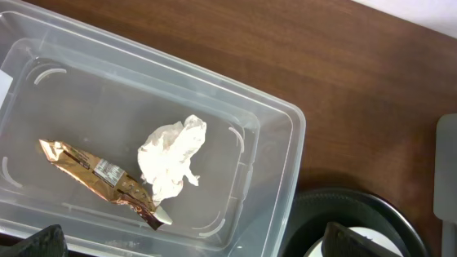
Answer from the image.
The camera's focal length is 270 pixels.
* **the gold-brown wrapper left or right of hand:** left
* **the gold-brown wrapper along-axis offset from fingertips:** 18.1 centimetres
